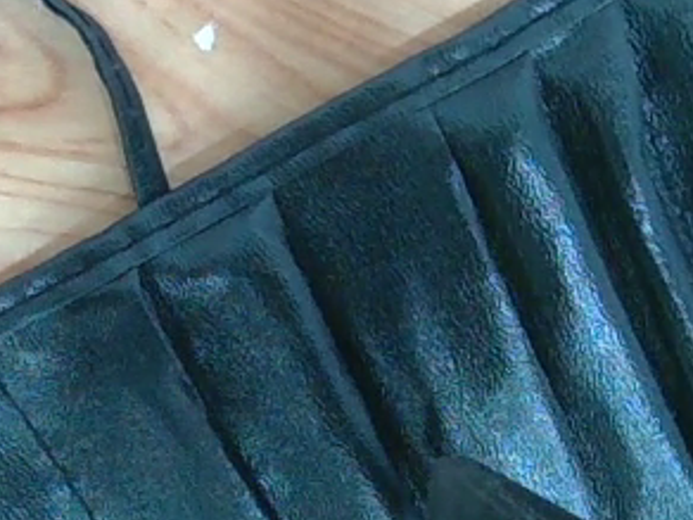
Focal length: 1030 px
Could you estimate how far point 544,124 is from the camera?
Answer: 14.9 cm
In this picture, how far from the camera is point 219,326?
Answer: 14.9 cm
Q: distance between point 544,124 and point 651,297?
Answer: 3.1 cm
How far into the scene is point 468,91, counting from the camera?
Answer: 14.6 cm
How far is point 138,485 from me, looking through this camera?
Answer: 15.3 cm
